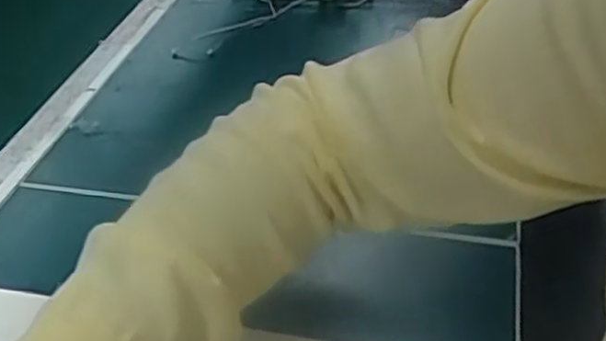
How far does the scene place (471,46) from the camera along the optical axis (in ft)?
0.961

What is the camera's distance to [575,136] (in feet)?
0.917

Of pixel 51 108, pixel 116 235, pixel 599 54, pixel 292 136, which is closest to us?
pixel 599 54

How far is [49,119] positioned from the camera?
577 millimetres

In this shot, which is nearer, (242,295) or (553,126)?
(553,126)

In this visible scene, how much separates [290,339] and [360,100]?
0.142 m

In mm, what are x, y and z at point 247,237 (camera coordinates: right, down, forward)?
(-25, 30, 320)

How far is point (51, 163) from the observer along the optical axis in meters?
0.523

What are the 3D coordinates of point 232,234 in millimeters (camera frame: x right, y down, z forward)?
(-31, 28, 317)

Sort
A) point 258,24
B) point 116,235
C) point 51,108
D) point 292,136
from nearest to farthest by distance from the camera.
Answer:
1. point 116,235
2. point 292,136
3. point 51,108
4. point 258,24

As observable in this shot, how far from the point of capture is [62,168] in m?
0.519

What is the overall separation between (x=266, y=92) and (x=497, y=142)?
4.79 inches

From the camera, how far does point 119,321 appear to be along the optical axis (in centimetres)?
27.4

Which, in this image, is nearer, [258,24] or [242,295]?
[242,295]

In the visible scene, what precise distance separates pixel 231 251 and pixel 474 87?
0.124m

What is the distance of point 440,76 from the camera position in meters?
0.300

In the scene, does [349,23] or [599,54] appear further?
[349,23]

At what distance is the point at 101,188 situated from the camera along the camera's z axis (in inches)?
19.78

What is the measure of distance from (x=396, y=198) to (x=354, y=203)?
0.020 m

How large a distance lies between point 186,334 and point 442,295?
0.177m

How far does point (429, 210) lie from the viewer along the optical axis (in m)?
0.338

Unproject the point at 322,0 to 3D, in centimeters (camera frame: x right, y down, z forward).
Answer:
(1.8, -16.7, 70.4)

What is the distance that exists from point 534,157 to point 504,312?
13.3 centimetres
